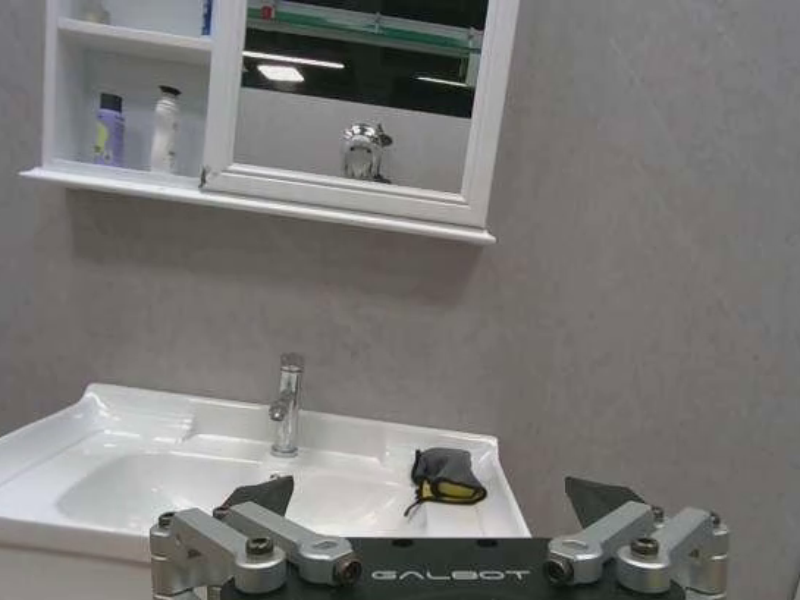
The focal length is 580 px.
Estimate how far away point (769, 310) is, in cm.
100.8
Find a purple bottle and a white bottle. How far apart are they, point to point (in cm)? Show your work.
Purple bottle: at (110, 123), depth ~ 91.7 cm
White bottle: at (166, 110), depth ~ 91.9 cm
Gap across the image ~ 9.2 cm
Depth gap = 91.9 - 91.7 = 0.2 cm
Distance = sqrt(gap across the image**2 + depth gap**2) = sqrt(9.2**2 + 0.2**2) = 9.2 cm
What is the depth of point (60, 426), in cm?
92.8
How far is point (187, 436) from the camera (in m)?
1.021
